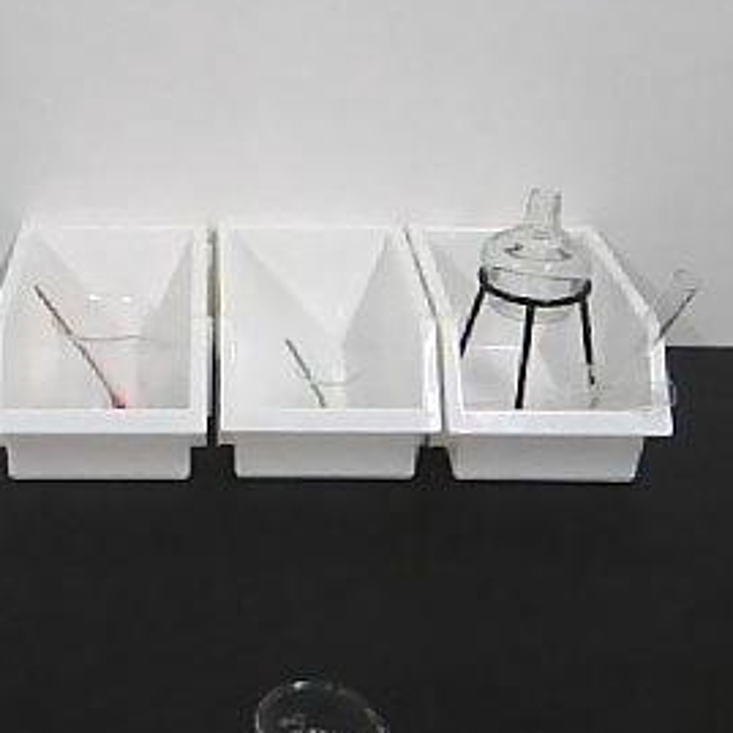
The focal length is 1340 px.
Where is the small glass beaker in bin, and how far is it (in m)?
(104, 320), 1.117 m
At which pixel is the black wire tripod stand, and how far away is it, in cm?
(570, 298), 104.7 cm
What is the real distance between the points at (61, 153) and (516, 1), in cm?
37.6
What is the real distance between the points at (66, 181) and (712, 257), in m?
0.544
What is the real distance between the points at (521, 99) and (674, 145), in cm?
13.4
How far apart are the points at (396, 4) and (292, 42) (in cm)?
8.5
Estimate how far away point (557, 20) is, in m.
1.039
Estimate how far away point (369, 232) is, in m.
1.101
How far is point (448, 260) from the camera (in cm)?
109.6
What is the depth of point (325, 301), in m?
1.121
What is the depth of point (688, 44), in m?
1.055
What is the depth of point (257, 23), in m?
1.045
